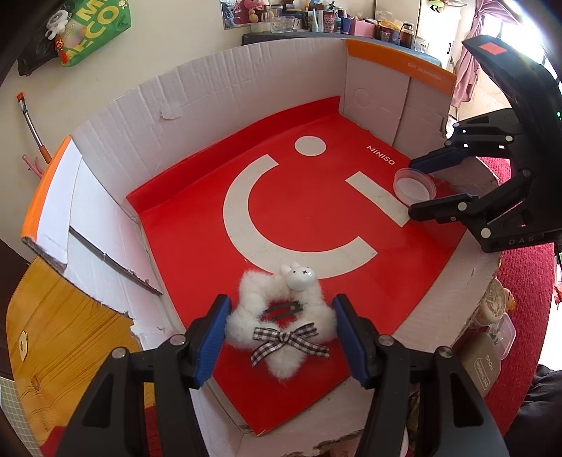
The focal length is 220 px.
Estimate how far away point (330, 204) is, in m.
0.166
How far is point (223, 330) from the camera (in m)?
0.098
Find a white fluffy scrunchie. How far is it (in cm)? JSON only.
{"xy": [297, 283], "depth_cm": 11.1}
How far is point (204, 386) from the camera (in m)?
0.100
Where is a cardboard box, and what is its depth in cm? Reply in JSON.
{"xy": [364, 75], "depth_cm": 16.9}
